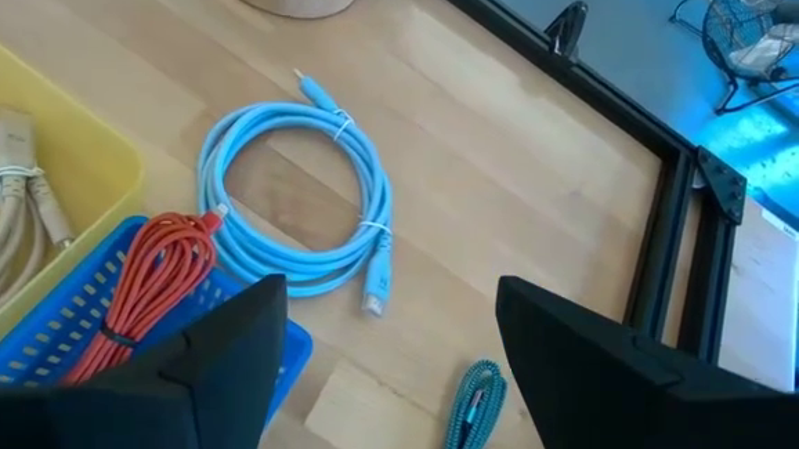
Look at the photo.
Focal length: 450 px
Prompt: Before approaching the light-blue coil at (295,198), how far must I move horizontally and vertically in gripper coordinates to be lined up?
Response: left 53 mm, then down 42 mm

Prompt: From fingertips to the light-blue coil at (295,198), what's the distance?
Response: 215 mm

